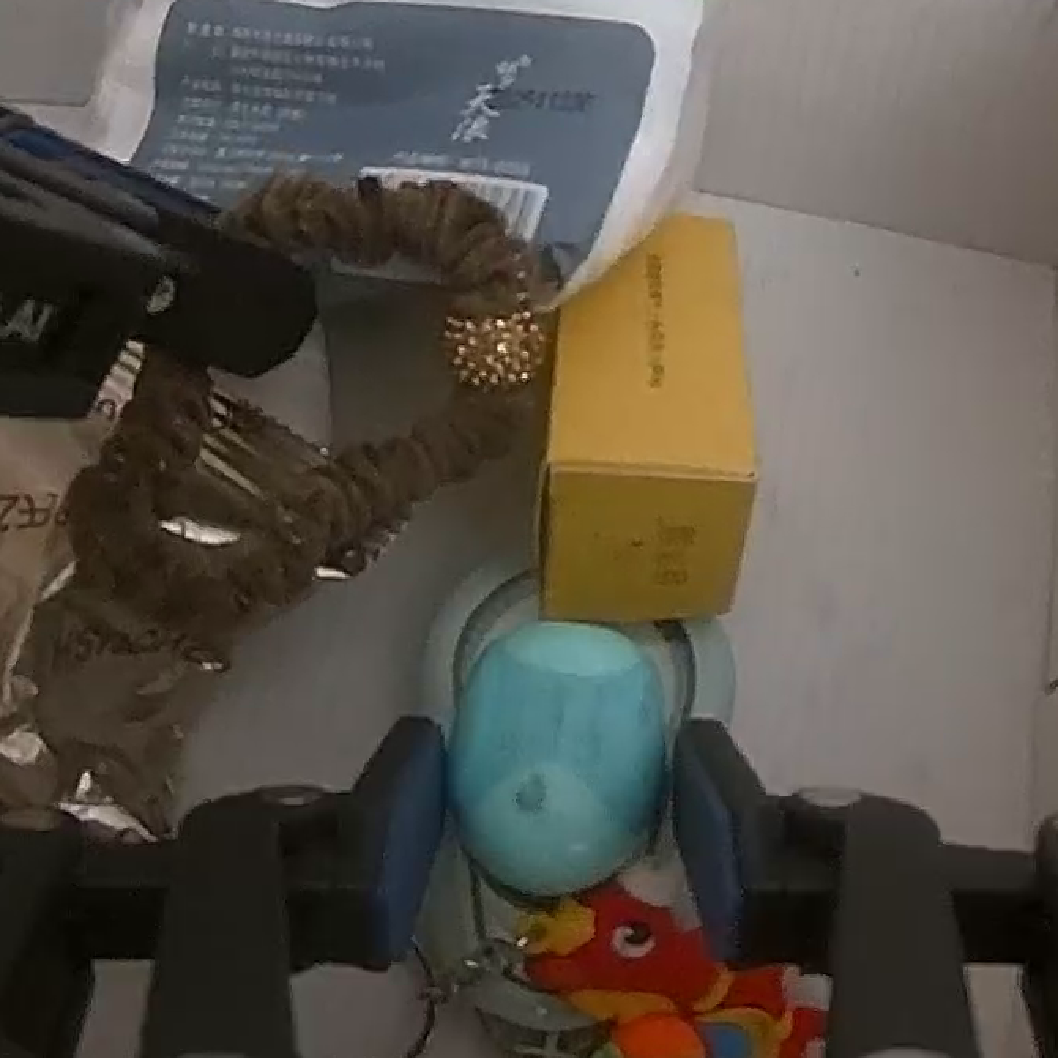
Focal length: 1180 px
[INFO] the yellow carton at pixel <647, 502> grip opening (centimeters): 2.9
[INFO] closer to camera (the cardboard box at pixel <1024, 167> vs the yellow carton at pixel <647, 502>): yellow carton
